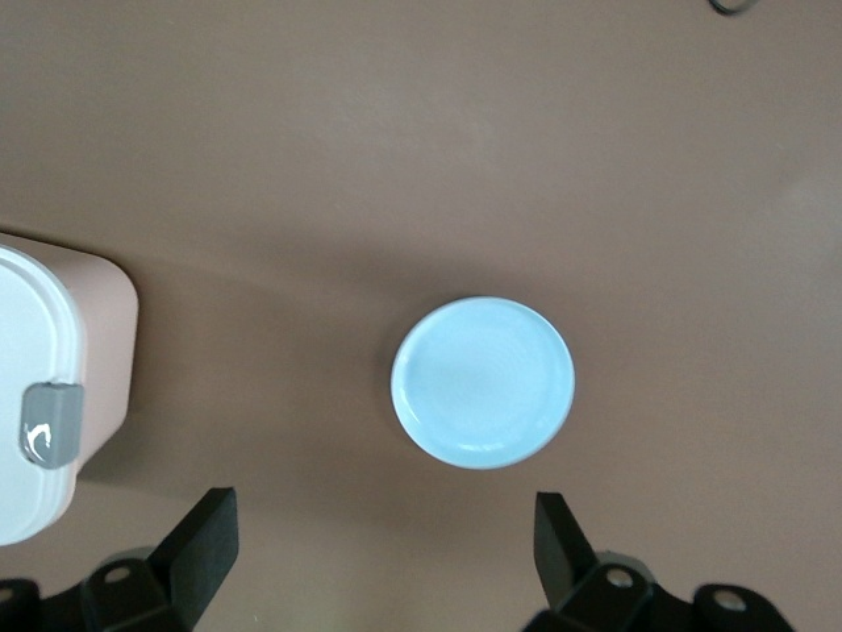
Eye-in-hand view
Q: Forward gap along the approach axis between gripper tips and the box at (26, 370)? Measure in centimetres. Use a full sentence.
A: Along the gripper's pointing direction, the box at (26, 370) lies ahead of the fingertips by 19.8 centimetres.
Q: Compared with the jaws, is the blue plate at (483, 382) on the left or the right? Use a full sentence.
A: Relative to my fingers, the blue plate at (483, 382) is on my right.
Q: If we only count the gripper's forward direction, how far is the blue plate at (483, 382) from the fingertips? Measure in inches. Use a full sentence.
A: The gripper's remaining advance to be level with the blue plate at (483, 382) is 14.3 inches.
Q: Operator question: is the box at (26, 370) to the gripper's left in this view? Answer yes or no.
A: Yes
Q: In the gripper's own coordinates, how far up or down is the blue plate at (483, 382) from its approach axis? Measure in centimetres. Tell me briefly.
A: Move the gripper 4.9 centimetres down.
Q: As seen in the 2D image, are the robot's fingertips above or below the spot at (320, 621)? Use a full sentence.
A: The robot's fingertips appear above the spot at (320, 621) in the 2D image.
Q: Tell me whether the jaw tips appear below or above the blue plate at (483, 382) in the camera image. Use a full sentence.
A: The jaw tips appear below the blue plate at (483, 382) in the camera image.
